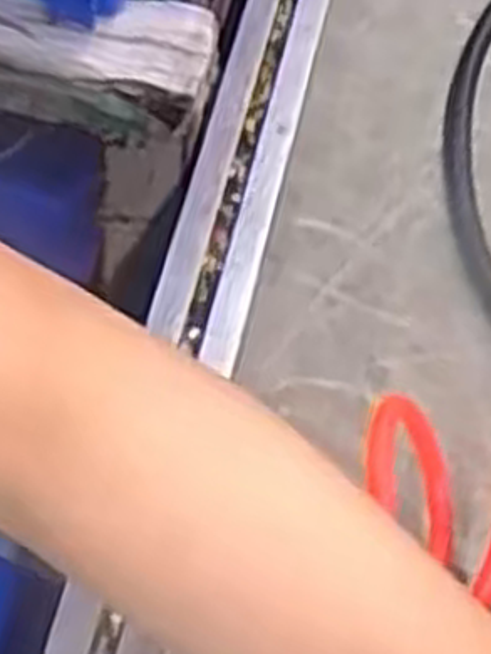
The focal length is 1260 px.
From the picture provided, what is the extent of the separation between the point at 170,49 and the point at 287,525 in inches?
10.98

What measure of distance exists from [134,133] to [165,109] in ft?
0.099

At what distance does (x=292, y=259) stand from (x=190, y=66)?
0.097 metres

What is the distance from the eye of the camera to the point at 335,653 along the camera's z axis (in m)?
0.342

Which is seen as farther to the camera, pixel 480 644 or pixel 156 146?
pixel 156 146

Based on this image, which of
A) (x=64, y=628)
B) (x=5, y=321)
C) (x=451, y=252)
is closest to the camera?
(x=5, y=321)

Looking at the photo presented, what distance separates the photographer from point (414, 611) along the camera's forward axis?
342 millimetres

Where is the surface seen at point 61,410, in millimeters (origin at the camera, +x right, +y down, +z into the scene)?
(-49, 22, 339)

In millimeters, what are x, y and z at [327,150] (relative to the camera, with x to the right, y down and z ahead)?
(37, -80, 566)

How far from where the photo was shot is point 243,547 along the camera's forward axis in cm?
34.2

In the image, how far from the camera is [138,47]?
0.553 metres

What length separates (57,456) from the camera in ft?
1.126

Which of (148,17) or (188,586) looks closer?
(188,586)

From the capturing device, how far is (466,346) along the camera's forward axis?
1.737 feet

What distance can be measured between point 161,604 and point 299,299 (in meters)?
0.203

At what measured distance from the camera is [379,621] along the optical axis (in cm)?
34.0

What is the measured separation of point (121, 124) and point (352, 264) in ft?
0.399

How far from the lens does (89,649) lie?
0.462m

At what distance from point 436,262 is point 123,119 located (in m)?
0.151

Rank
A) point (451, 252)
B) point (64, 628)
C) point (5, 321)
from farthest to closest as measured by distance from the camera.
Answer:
point (451, 252) → point (64, 628) → point (5, 321)

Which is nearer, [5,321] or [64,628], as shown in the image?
[5,321]

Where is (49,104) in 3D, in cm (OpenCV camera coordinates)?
(-9.0, -10.1, 56.4)

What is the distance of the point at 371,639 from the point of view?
0.340 m
